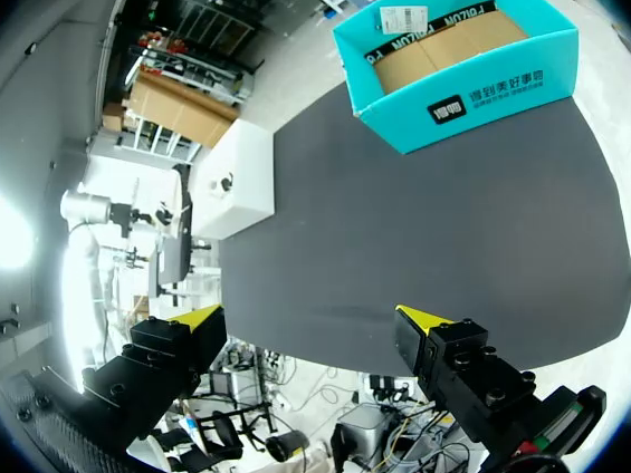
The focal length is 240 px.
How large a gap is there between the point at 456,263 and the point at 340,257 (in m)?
0.243

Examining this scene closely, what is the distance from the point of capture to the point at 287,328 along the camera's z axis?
59.2 cm

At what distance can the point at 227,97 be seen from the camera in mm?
3021

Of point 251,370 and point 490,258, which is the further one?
point 251,370

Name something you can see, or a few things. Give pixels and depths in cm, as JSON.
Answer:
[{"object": "teal box", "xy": [455, 70], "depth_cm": 20.2}]

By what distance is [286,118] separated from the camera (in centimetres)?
219.0

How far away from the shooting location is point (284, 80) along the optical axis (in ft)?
7.803

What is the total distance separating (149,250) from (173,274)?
2.770 m

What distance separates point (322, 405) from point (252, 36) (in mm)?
6084

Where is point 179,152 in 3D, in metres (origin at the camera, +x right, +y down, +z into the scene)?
(-3.175, -1.938, 4.604)

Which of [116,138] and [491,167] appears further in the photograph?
[116,138]

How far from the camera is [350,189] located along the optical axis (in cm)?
49.9

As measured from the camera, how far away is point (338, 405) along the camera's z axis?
4.228ft

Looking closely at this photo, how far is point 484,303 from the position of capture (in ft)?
0.935

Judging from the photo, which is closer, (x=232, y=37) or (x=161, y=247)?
(x=161, y=247)

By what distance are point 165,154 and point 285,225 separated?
17.482 ft

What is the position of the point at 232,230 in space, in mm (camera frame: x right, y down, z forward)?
(-295, -21, 811)

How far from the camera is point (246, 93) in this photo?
298.0 cm
